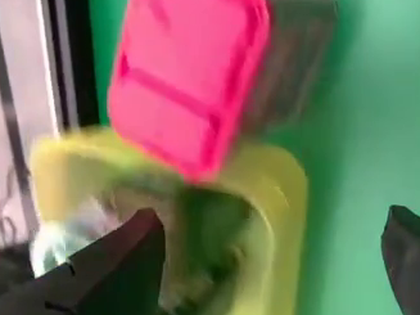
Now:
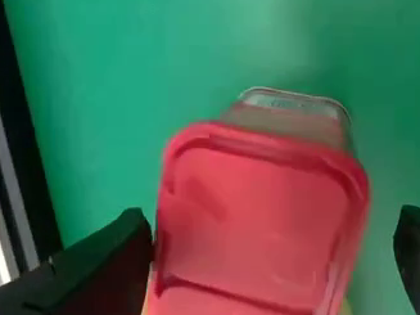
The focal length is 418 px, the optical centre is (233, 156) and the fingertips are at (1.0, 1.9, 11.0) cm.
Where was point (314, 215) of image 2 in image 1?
[226, 34]
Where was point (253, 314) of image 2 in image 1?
[177, 106]
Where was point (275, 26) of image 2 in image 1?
out of view
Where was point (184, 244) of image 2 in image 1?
[140, 44]
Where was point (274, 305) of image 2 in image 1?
[192, 103]
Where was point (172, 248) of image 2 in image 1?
[132, 45]
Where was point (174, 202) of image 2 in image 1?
[138, 10]
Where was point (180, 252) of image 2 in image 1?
[137, 49]
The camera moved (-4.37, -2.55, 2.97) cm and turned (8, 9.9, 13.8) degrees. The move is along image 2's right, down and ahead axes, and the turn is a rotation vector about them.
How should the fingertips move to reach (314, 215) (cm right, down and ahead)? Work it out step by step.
Same point in image 1: (226, 34)
Lens distortion: small
Without the rotation = (226, 34) rotated by (-8, -9.9, -13.8) degrees = (133, 107)
Parallax in x = 133 - 314 = -181 px
Pixels from centre = 133 - 233 = -100 px
Depth = (focal length * move right - pixels from centre * move ahead) / parallax = (418 * (-4.37) - (-100) * 2.97) / (-181) = (-1826.66 - (-297)) / (-181) = -1529.66 / (-181) = 8.5 cm
Right of the camera = (x - centre x) * depth / focal length = (314 - 233) * 8.5 / 418 = 1.6 cm
Down from the camera = (y - centre y) * depth / focal length = (215 - 156) * 8.5 / 418 = 1.2 cm
From the fingertips = (right, down, depth) - fingertips = (1.6, 1.2, 8.5) - (1.0, 1.9, 11.0) = (0.6, -0.7, -2.5) cm
Between the fingers? maybe
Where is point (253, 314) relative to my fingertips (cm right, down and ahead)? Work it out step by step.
Same point in image 1: (177, 106)
Lens distortion: small
Without the rotation = (177, 106) rotated by (-8, -9.9, -13.8) degrees = (98, 188)
Parallax in x = 98 - 253 = -155 px
Pixels from centre = 98 - 233 = -135 px
Depth = (focal length * move right - pixels from centre * move ahead) / parallax = (418 * (-4.37) - (-135) * 2.97) / (-155) = (-1826.66 - (-400.95)) / (-155) = -1425.71 / (-155) = 9.2 cm
Right of the camera = (x - centre x) * depth / focal length = (253 - 233) * 9.2 / 418 = 0.4 cm
Down from the camera = (y - centre y) * depth / focal length = (314 - 156) * 9.2 / 418 = 3.5 cm
From the fingertips = (right, down, depth) - fingertips = (0.4, 3.5, 9.2) - (1.0, 1.9, 11.0) = (-0.6, 1.6, -1.8) cm
Between the fingers? yes
